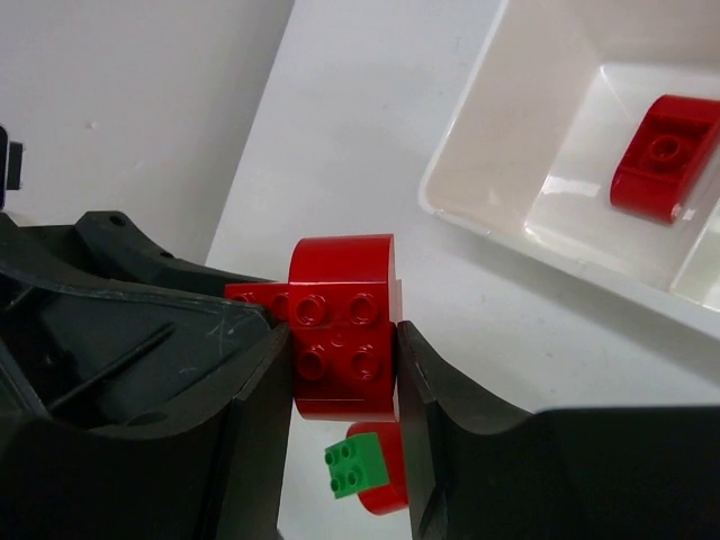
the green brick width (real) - 3.5 cm
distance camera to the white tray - 25.6 cm
